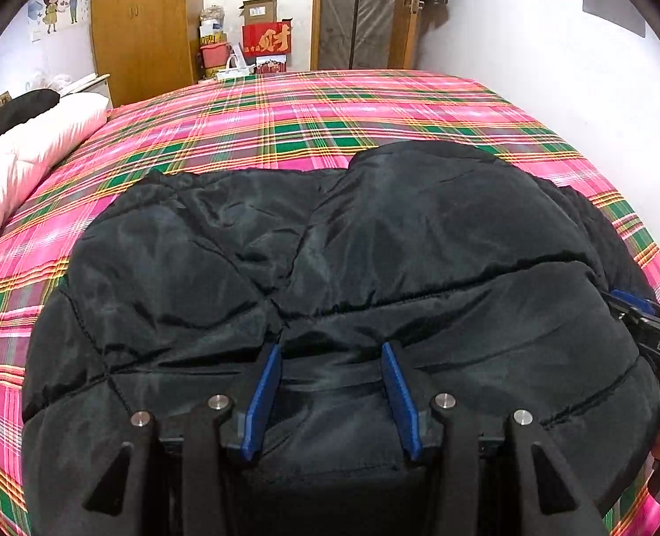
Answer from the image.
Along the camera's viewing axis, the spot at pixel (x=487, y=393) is 3.6 inches out.
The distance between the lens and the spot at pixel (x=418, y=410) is 2.6 inches.
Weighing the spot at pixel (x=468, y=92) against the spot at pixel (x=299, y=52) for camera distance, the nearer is the spot at pixel (x=468, y=92).
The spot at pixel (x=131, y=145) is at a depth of 16.1 inches.
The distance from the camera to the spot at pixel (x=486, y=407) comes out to 3.4 inches.
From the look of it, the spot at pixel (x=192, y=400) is 3.6 inches from the camera.
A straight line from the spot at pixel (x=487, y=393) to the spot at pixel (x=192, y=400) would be 4.8 inches long.
